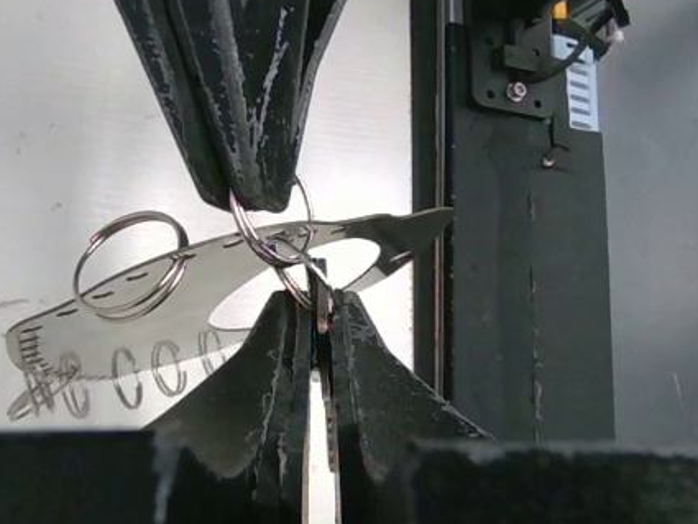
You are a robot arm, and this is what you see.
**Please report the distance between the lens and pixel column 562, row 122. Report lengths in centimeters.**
about 51.6 centimeters

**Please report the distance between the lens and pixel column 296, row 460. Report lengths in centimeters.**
about 7.6 centimeters

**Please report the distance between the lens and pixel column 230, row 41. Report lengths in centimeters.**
about 10.9 centimeters

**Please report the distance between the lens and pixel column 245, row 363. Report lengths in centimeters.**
about 10.2 centimeters

